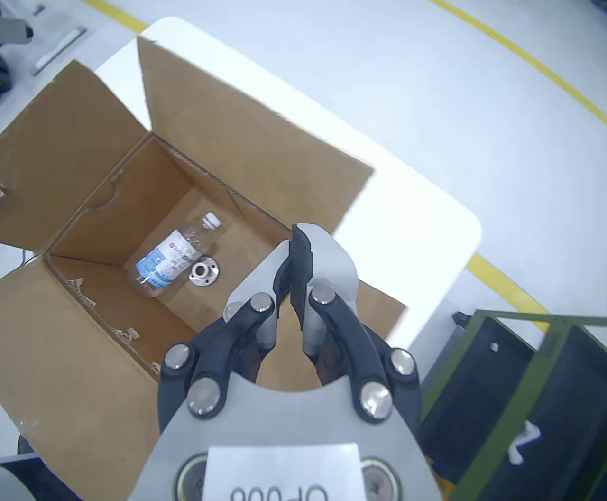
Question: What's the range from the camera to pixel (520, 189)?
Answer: 106.9 centimeters, roughly.

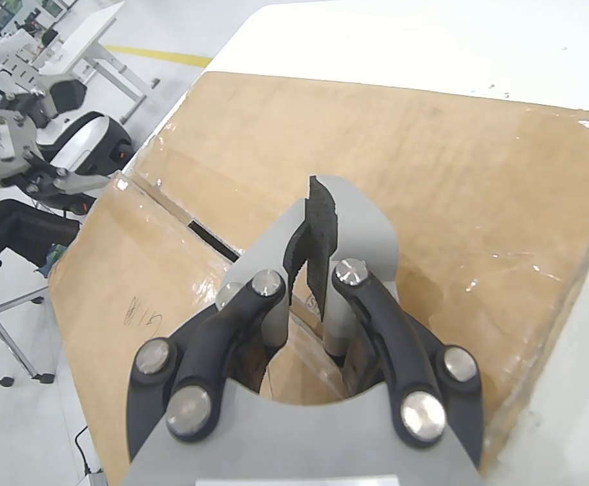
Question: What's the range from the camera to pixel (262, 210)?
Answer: 16.9 centimeters, roughly.

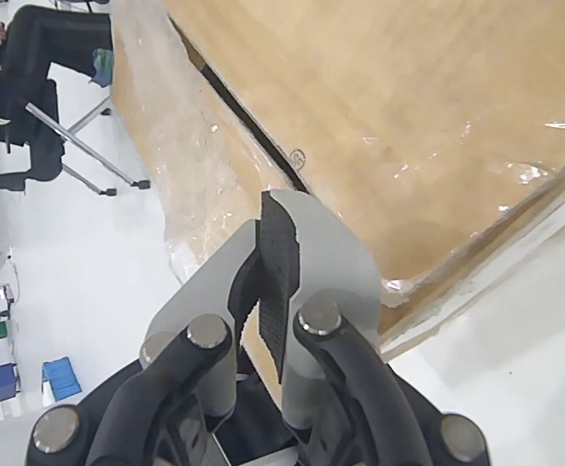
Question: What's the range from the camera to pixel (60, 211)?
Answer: 328.5 centimeters, roughly.

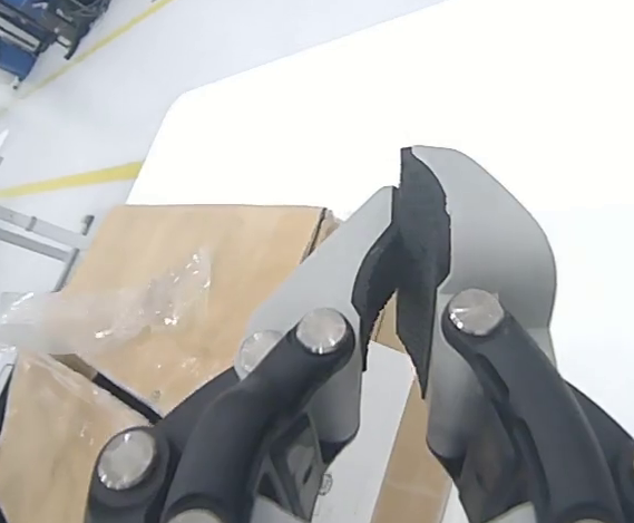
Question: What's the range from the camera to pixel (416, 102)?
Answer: 49.8 centimeters, roughly.

